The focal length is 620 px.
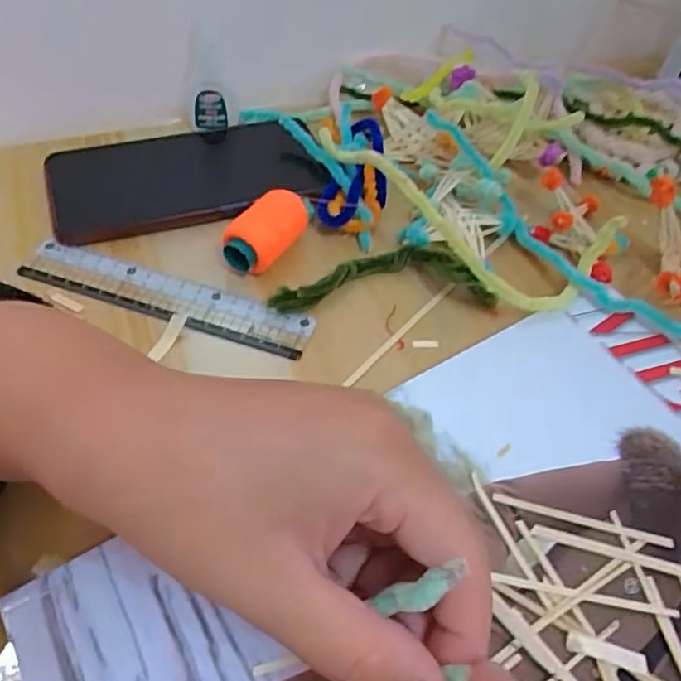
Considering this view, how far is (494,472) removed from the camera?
10.68 inches

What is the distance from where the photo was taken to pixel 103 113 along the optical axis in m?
0.393

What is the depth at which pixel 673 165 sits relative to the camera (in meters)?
0.408

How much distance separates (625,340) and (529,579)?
146mm

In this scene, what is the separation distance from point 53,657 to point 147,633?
31mm

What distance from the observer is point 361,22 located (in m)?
0.367

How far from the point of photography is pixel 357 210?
0.355 m

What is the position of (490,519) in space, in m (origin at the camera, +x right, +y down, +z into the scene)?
(0.063, 0.074, 0.257)

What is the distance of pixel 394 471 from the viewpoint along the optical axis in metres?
0.158

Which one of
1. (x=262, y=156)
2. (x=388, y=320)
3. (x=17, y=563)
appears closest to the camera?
(x=17, y=563)

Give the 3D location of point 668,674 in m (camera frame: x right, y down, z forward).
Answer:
(0.119, 0.121, 0.224)

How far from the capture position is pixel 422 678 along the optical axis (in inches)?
6.19

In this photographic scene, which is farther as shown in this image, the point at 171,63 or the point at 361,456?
the point at 171,63

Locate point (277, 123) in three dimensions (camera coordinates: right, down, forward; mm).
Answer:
(-41, -139, 395)

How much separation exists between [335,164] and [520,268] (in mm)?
126

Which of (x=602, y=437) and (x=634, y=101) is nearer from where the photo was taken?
(x=602, y=437)

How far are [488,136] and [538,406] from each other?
0.238 meters

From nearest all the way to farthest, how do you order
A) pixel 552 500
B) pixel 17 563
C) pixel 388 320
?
pixel 17 563, pixel 552 500, pixel 388 320

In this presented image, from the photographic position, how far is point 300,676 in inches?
8.45

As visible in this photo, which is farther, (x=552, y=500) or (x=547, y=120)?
(x=547, y=120)

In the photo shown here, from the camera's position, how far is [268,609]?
0.158 m

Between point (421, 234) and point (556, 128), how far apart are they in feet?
0.463

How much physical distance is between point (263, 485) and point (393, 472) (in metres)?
0.033
